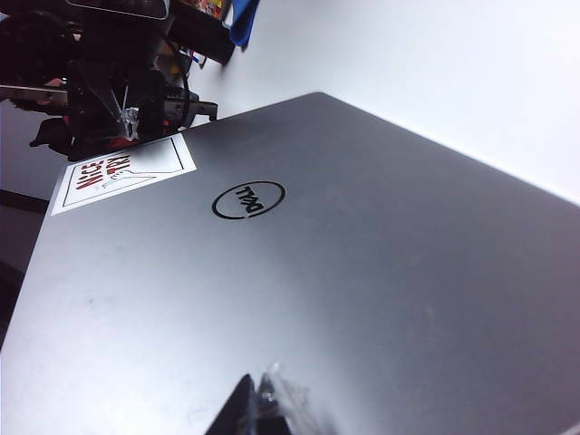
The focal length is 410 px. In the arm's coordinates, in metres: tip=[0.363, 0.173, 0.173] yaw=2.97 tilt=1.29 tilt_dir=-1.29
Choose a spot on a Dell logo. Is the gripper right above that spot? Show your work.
Dell logo: pixel (247, 198)
Going straight down, the gripper lands at: (391, 391)
Offset right in the picture ≈ -0.096 m
Offset up in the picture ≈ 0.107 m
Picture right, in the arm's axes = (cos(yaw), sin(yaw)) = (cos(2.97), sin(2.97)) = (-0.985, 0.171)
Picture up, in the arm's axes = (-sin(yaw), cos(yaw)) = (-0.171, -0.985)
Move = offset right × picture right + offset up × picture up = -0.096 × (-0.985, 0.171) + 0.107 × (-0.171, -0.985) = (0.076, -0.122) m
Goal = tip + move = (0.363, 0.173) + (0.076, -0.122) = (0.439, 0.051) m
Distance to move = √(0.076² + (-0.122)²) = 0.144 m
Lined up (within 0.02 m)? 0.144 ≥ 0.02, so no
